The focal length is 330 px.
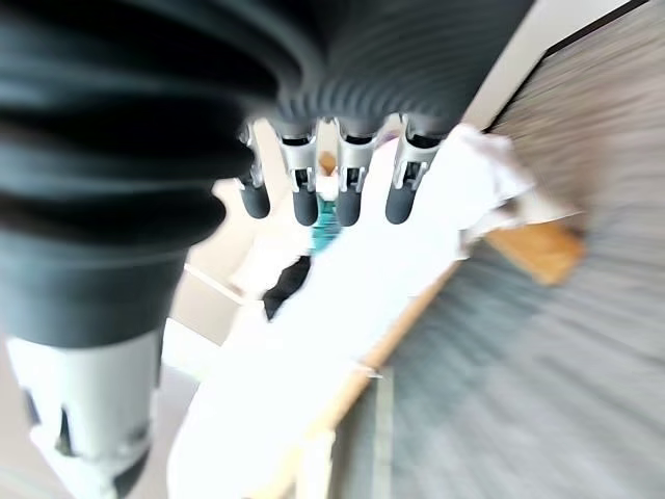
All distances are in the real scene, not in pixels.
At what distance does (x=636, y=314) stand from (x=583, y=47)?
1435mm

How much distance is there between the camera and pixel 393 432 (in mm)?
1151

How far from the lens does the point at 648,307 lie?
0.663 m

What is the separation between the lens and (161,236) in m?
0.063

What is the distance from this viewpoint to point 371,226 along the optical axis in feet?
2.779

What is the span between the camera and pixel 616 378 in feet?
2.123

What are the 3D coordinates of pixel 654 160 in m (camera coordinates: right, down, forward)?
(0.862, -0.266, 0.827)

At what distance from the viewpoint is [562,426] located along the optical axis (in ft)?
2.262

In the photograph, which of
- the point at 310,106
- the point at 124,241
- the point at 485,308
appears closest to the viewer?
the point at 124,241

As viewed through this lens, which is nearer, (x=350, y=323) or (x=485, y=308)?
(x=350, y=323)

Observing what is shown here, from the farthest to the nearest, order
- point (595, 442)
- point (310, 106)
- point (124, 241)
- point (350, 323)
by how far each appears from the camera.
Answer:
point (350, 323) → point (595, 442) → point (310, 106) → point (124, 241)

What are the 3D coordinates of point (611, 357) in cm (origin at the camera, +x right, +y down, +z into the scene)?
(61.1, 19.1, 67.7)

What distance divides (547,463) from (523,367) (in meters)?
0.226

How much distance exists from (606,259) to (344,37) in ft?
3.352

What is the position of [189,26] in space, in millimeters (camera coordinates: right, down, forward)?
(-19, -36, 49)

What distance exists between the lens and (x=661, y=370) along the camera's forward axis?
1.928 feet

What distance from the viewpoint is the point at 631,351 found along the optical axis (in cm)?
64.9

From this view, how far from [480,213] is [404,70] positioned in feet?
2.626

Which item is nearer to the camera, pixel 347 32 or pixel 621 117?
pixel 347 32

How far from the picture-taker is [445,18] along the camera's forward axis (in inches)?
2.40

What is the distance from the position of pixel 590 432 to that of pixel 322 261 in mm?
669

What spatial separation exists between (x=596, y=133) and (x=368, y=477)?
4.531ft

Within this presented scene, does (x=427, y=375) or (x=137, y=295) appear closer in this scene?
(x=137, y=295)
